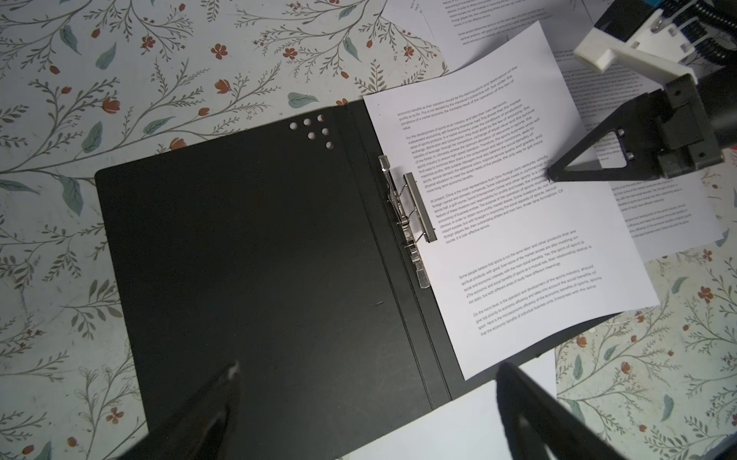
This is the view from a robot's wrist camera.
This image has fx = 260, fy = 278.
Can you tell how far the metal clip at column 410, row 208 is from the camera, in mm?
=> 278 mm
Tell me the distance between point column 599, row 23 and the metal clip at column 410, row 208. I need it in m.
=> 0.228 m
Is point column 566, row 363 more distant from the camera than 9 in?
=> yes
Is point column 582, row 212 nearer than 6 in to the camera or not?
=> no
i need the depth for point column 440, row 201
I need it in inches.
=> 11.2 in
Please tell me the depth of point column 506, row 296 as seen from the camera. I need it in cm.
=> 27.6 cm
